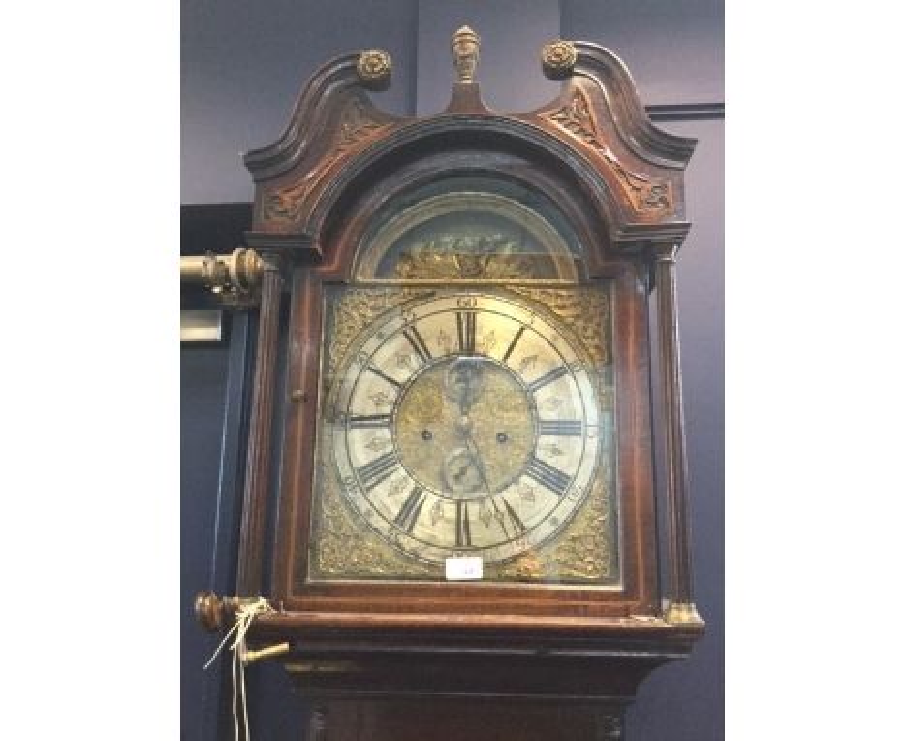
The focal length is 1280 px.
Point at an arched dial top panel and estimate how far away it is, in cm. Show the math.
Position in the image: (469, 235)
Edges: (363, 237), (572, 233)
Size in the image = sqrt((572 - 363)**2 + (237 - 233)**2) = 209 px
Real size ~ 21.8 cm
Distance from the camera = focal length * real size / size in the image = 1280 * 21.8 / 209 = 133.5 cm
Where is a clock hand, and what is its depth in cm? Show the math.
Position in the image: (475, 456)
Edges: (464, 427), (489, 493)
Size in the image = sqrt((489 - 464)**2 + (493 - 427)**2) = 71 px
Real size ~ 7.0 cm
Distance from the camera = focal length * real size / size in the image = 1280 * 7.0 / 71 = 126.2 cm
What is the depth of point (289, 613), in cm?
121.9
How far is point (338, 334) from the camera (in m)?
1.312
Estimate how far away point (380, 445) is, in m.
1.285
